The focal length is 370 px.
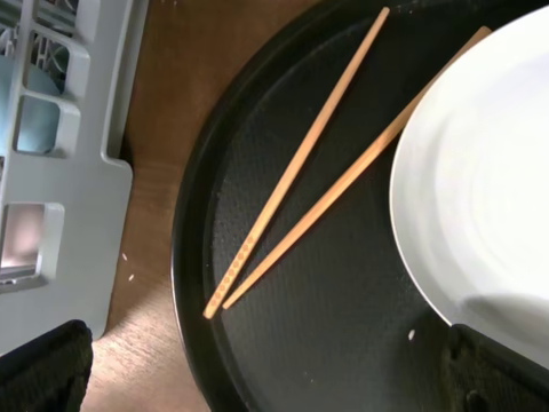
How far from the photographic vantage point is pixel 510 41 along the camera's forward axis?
190 millimetres

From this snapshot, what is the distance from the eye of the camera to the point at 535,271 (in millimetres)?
201

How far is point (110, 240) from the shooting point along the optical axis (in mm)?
311

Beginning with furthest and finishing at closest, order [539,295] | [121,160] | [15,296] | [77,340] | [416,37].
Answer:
[121,160], [15,296], [416,37], [539,295], [77,340]

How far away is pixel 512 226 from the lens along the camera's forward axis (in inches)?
8.08

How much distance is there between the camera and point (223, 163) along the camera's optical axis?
27.7 centimetres

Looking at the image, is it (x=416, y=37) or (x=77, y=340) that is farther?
(x=416, y=37)

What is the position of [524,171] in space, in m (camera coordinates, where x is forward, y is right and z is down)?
(0.203, 0.135, -0.019)

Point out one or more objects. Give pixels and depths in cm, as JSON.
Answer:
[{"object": "plate", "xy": [522, 172], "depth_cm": 20.3}]

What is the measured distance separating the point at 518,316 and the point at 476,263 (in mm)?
34

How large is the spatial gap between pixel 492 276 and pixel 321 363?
11.9 cm

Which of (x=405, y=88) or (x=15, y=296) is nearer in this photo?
(x=405, y=88)

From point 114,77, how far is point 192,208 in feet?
0.38

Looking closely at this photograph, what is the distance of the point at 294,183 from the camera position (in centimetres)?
25.7

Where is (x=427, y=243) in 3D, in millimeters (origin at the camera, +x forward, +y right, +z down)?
(217, 88, 22)

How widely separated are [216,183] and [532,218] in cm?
20.0

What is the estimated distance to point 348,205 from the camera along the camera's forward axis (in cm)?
24.2

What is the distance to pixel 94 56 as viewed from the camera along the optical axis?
25.9 cm
